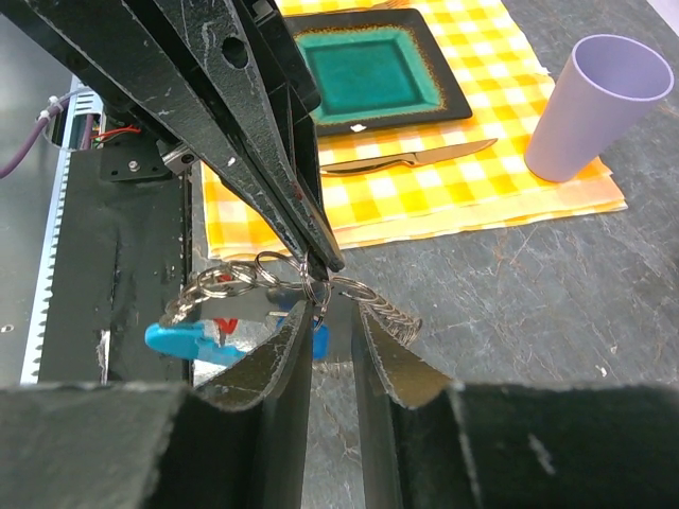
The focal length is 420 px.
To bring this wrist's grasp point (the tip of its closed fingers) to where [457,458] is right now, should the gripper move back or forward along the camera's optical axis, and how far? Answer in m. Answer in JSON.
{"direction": "back", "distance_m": 0.107}

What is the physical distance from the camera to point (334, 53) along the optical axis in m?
0.52

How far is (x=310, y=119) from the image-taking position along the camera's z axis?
0.617ft

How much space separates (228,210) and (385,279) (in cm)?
16.7

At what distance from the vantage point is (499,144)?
0.47 meters

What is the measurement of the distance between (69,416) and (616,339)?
44.4 centimetres

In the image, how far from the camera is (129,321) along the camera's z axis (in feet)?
1.17

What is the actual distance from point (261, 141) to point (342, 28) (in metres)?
0.48

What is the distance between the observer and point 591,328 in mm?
379

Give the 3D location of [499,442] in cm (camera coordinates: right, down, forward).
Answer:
(1.3, 1.5, 3.4)

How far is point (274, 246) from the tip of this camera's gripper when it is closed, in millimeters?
254

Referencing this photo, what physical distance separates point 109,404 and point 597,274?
463 millimetres

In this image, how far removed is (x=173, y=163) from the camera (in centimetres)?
19.3

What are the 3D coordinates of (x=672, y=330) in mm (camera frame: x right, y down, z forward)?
(311, 70, 382)

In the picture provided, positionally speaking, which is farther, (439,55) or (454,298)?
(439,55)

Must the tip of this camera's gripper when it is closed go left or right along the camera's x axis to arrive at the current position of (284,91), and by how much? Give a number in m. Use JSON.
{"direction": "left", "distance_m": 0.020}

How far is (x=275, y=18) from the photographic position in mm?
152

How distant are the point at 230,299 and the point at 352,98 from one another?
0.38 m

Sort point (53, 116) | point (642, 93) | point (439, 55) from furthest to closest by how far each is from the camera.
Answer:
point (439, 55) > point (53, 116) > point (642, 93)

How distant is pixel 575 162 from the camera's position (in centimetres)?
42.2

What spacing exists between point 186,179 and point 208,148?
0.32 metres

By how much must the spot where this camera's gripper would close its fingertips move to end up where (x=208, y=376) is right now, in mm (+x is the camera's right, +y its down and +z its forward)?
(-104, 79, 191)

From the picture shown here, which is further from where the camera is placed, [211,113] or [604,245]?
[604,245]

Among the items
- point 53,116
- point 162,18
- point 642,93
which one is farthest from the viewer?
point 53,116

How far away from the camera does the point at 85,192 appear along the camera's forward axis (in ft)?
1.36

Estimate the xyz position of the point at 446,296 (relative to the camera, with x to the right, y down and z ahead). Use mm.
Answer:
(101, 38, 386)
